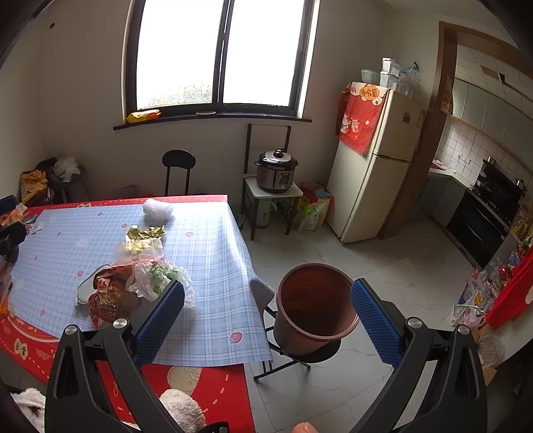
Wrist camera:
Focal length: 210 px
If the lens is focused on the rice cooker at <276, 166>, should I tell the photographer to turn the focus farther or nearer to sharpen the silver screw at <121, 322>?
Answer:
Nearer.
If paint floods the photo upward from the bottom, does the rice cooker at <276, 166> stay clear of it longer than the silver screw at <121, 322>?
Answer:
Yes.
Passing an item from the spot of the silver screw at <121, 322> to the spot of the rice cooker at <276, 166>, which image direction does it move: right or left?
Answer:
Right.
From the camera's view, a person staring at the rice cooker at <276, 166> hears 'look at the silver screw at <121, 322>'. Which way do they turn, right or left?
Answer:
Left.
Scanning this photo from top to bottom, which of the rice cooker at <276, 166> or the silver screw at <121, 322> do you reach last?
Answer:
The silver screw.
